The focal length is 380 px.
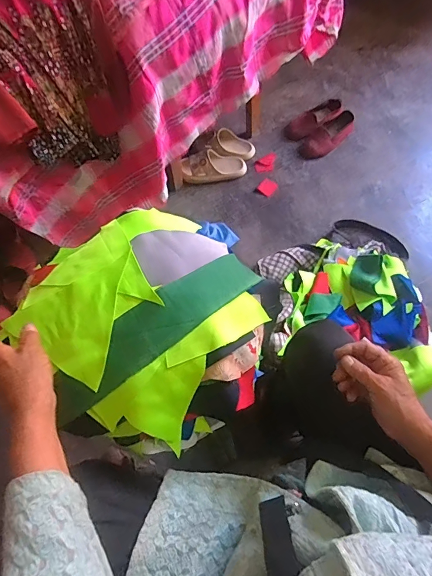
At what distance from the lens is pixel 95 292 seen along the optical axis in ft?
1.72

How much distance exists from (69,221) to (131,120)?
288 millimetres

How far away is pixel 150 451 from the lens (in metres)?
0.51

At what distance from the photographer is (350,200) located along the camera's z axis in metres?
1.22

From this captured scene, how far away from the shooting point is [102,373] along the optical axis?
1.628 feet

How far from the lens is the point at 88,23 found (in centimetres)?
69.1

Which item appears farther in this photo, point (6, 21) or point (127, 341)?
point (6, 21)

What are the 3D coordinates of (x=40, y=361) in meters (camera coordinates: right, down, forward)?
(-0.183, 0.077, 0.399)

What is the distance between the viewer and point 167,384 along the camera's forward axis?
0.49 m

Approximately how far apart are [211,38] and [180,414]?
0.74m

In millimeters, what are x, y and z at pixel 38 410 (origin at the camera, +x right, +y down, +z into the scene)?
(-173, 119, 372)

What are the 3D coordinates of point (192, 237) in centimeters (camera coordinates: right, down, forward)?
(-3.6, -7.7, 59.1)

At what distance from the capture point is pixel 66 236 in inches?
37.22

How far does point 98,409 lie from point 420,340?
0.78 m

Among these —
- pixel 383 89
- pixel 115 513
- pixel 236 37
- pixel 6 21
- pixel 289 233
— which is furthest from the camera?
pixel 383 89

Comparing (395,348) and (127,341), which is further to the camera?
(395,348)

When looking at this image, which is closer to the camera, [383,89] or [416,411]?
[416,411]

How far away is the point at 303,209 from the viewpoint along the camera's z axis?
1.20m

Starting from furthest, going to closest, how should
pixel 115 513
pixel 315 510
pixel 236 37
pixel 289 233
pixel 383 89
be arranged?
pixel 383 89 > pixel 289 233 > pixel 236 37 > pixel 115 513 > pixel 315 510

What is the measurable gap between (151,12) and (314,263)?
68.1 centimetres

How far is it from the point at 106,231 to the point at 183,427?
310 mm

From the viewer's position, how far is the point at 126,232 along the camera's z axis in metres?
0.57

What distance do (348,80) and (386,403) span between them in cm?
142.1
